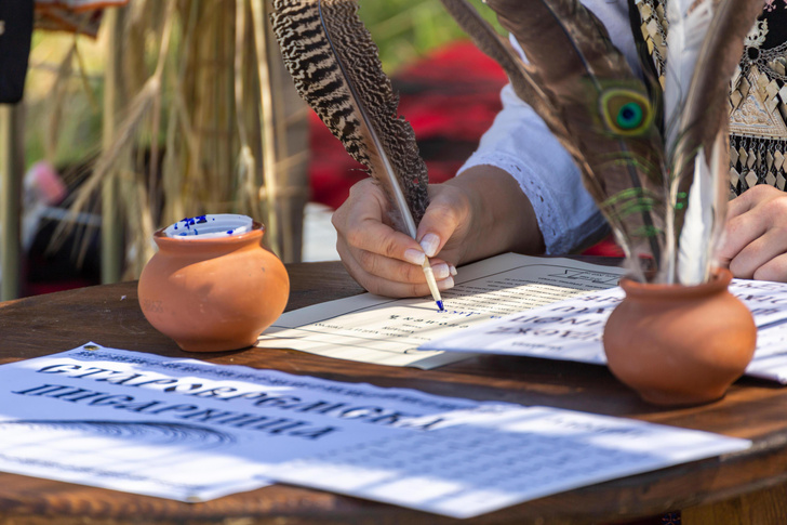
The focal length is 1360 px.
If I drew a straight line from the printed document at 425,322 to the terracotta pot at 680,340, how long would it be, in inches? Number only.
Answer:
8.9
From this vantage point, how far off is point 775,407, in inches? Number only.
Answer:
26.5
Say how much deeper point 564,243 sits than the printed document at 425,322. Report lengths in inches. Number only.
Answer:
13.3
Along the viewing direction, how far away is the terracotta pot at 680,340, in inches? Number only.
Answer:
25.8
From the viewpoint of this shot, is point 710,223 under 60 inches away?
Answer:
Yes.
Where along the depth axis is point 775,390, counting from the camera, in inches? Number only.
Answer:
27.4
